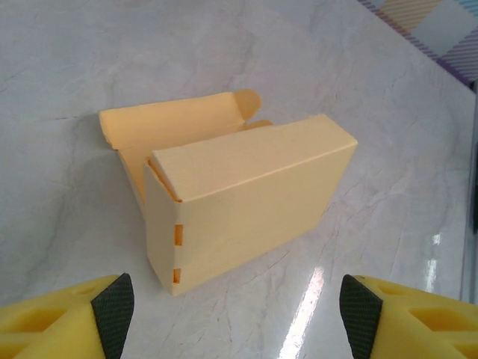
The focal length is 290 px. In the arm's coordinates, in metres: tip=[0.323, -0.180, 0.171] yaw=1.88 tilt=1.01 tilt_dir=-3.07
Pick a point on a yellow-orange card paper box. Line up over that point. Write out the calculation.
Yellow-orange card paper box: pixel (226, 187)
Going straight down, the gripper lands at: (165, 323)
Offset right in the image ≈ 0.010 m
Offset up in the image ≈ 0.061 m
Image right, in the arm's axes = (cos(yaw), sin(yaw)) = (cos(1.88), sin(1.88)) = (-0.304, 0.953)
Image up, in the arm's axes = (-sin(yaw), cos(yaw)) = (-0.953, -0.304)
Move = offset right × image right + offset up × image up = 0.010 × (-0.304, 0.953) + 0.061 × (-0.953, -0.304) = (-0.061, -0.009) m
New position = tip + move = (0.323, -0.180) + (-0.061, -0.009) = (0.262, -0.189) m
Length of the move = √((-0.061)² + (-0.009)²) = 0.062 m
Lined up to begin with (within 0.02 m)? 0.062 ≥ 0.02, so no
